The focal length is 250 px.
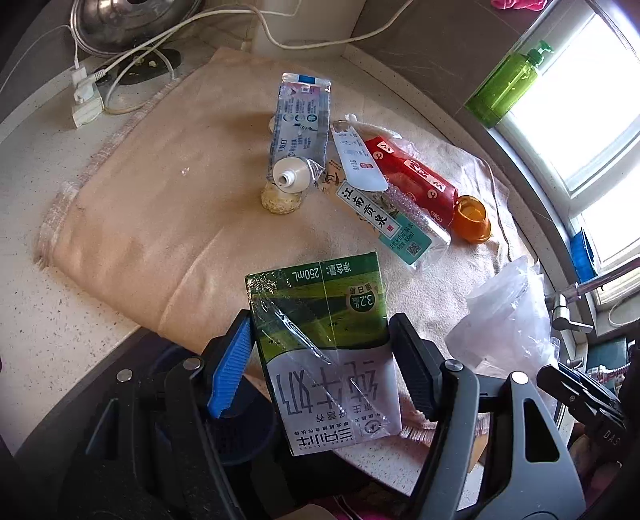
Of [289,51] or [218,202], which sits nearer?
[218,202]

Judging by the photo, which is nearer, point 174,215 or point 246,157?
point 174,215

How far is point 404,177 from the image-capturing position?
0.234 metres

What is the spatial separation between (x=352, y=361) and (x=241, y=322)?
0.052m

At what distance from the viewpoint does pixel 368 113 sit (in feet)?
1.167

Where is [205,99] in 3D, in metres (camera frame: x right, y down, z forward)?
(-0.156, -0.207, 0.258)

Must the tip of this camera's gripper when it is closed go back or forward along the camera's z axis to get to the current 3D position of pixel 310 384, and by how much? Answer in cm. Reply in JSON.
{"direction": "back", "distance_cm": 3.2}

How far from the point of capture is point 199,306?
0.527 feet

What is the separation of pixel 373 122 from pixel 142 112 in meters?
0.345

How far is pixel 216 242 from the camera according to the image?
19.1 centimetres

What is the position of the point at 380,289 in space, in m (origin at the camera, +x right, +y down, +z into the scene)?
(0.027, 0.016, 0.111)

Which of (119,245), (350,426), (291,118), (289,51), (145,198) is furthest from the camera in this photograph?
(289,51)

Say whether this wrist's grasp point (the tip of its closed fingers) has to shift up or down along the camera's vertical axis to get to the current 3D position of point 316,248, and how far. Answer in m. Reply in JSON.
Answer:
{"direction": "up", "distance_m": 0.039}

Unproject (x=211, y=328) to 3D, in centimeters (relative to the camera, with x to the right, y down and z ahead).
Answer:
(-7.8, 5.3, 15.8)

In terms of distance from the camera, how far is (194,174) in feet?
0.692

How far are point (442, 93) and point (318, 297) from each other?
0.542 metres

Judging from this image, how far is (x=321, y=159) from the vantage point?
199 mm

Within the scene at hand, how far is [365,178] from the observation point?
16.2 cm

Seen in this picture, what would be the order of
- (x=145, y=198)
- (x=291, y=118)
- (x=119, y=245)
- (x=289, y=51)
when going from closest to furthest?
(x=119, y=245) < (x=145, y=198) < (x=291, y=118) < (x=289, y=51)

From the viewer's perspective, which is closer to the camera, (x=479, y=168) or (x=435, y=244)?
(x=435, y=244)

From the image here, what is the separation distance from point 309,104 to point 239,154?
0.307 feet

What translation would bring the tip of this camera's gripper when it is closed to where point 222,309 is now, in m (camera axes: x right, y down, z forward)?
(-0.072, 0.006, 0.036)

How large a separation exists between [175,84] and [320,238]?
31.9cm

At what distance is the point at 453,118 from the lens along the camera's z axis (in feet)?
1.402

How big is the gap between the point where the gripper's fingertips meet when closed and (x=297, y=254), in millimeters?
92

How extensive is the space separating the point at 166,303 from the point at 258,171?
15.5cm

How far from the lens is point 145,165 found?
0.194m
